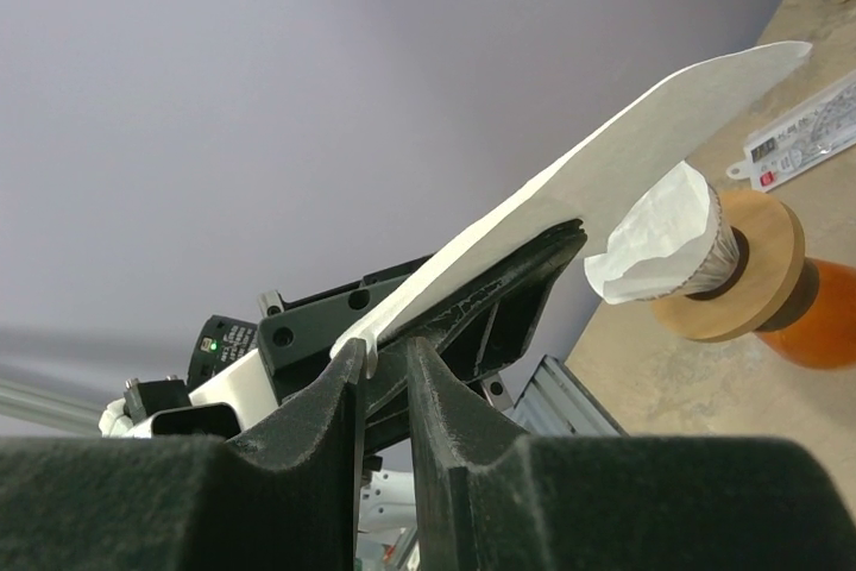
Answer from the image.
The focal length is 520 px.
Query: Which way is the orange carafe from the fingertips, left or right, and how far?
Result: Approximately 0.341 m to the right.
Query: How much farther forward along the gripper's pointing direction is the orange carafe than the fingertips?
Result: About 0.137 m, forward only.
